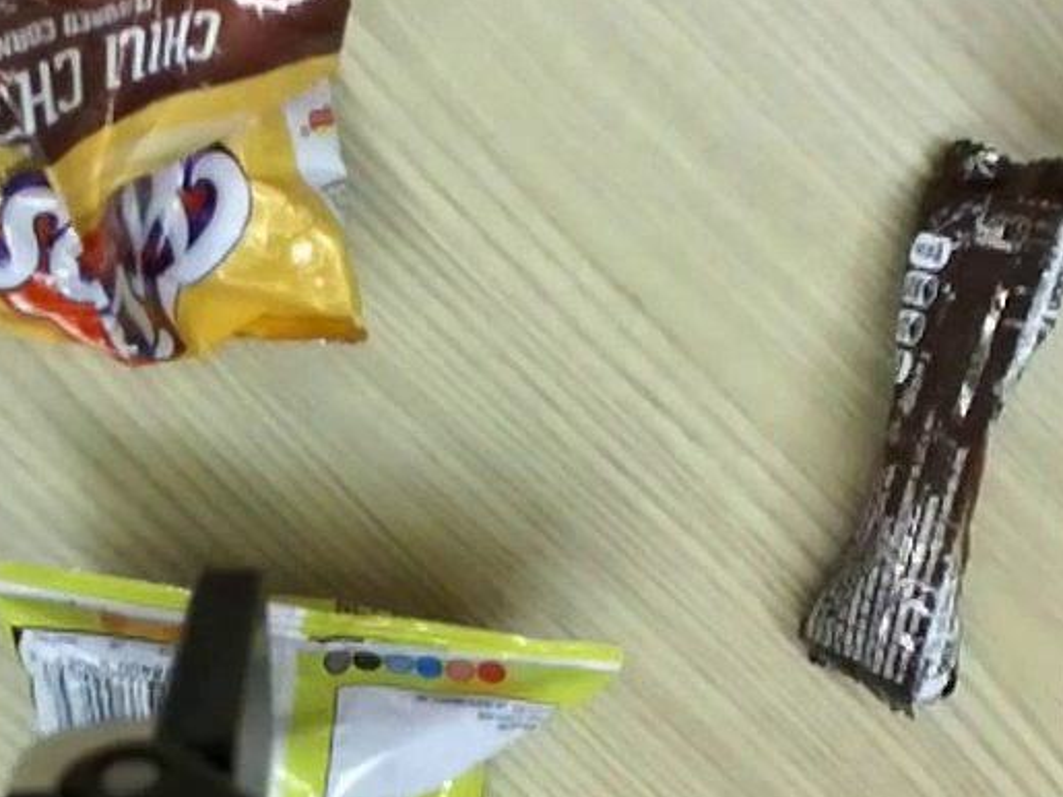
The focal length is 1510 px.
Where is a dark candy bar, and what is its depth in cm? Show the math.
Pixel: (1006, 215)
Edge pixels: (859, 679), (1031, 162)
Span in the image = sqrt((1031 - 859)**2 + (679 - 162)**2) = 545 px
True span ~ 11.7 cm
Depth = focal length * true span / span in the image = 1510 * 11.7 / 545 = 32.4 cm
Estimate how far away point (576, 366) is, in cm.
34.2
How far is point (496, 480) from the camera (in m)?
0.351
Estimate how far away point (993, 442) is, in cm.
35.3
